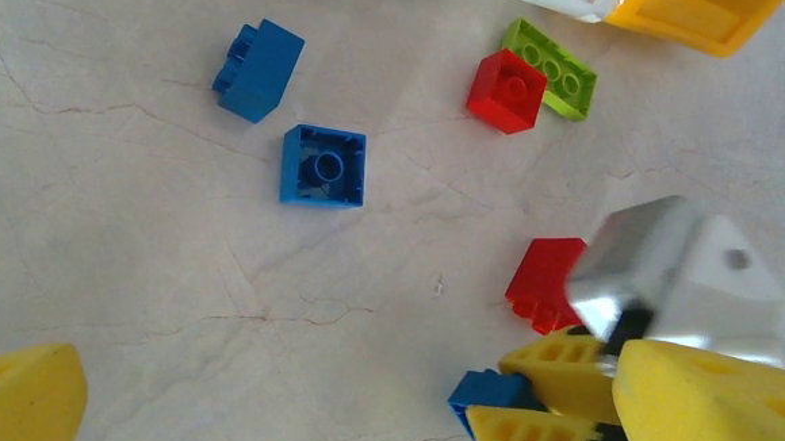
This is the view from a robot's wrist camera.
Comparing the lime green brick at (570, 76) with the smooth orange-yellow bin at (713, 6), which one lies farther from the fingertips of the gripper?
The smooth orange-yellow bin
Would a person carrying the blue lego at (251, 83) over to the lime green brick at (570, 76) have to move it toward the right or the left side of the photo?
Right
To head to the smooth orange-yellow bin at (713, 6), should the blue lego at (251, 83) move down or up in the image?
Up
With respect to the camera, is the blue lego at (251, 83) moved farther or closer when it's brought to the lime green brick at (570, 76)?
Farther
